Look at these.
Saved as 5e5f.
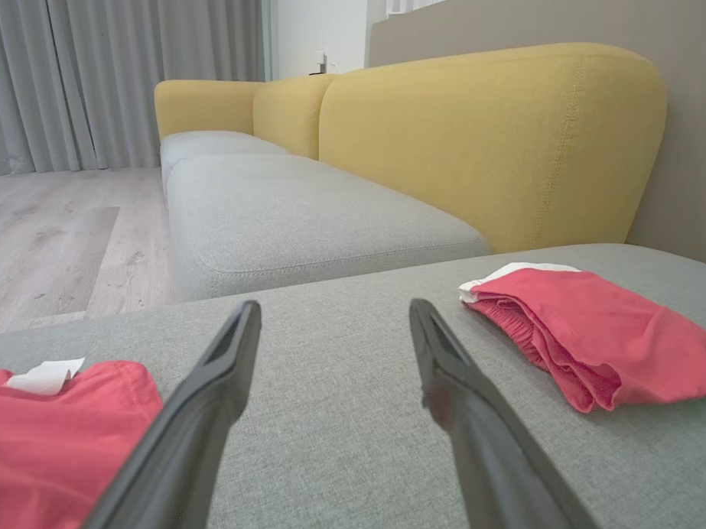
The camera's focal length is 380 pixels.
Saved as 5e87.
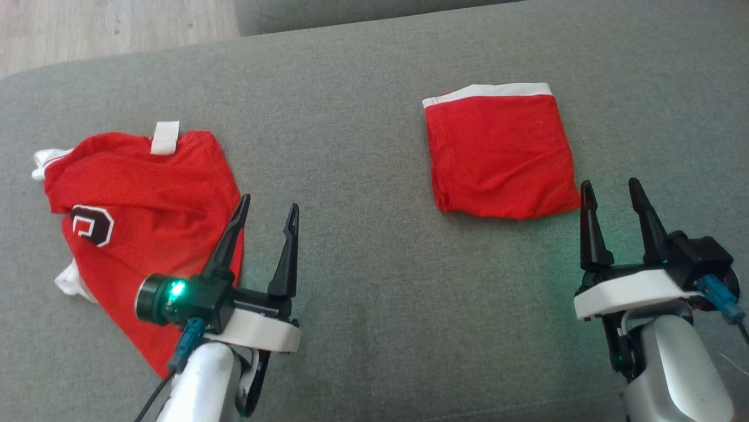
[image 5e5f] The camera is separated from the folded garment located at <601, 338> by 24.5 centimetres.
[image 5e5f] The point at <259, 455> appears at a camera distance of 18.7 centimetres.
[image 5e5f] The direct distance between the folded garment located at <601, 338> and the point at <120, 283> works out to 128.5 centimetres.
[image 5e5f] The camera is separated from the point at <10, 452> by 13.0 centimetres.
